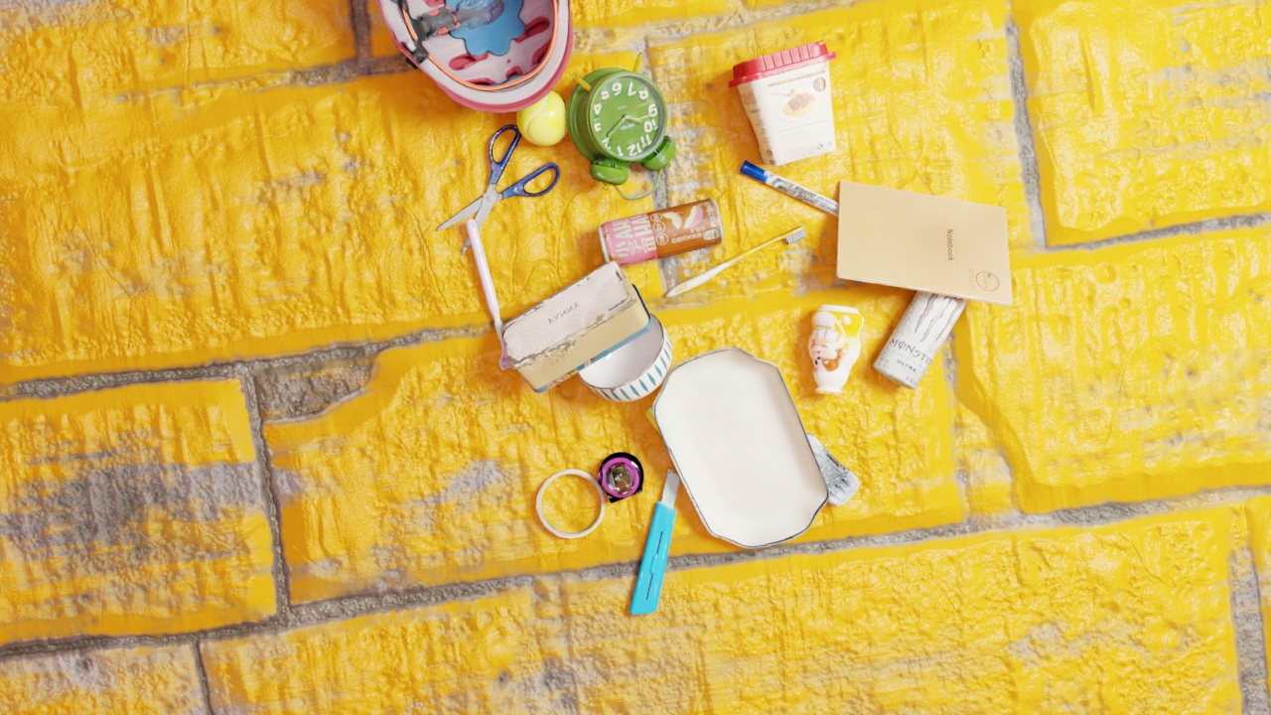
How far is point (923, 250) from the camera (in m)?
1.085
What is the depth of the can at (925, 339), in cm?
110.7
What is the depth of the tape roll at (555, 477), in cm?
114.0
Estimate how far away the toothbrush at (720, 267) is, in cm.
112.4
